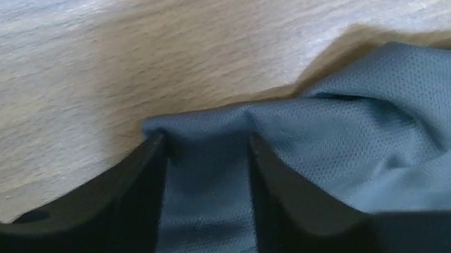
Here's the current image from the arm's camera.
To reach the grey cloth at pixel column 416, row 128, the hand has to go right.
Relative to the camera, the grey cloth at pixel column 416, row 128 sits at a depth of 14.6 cm.
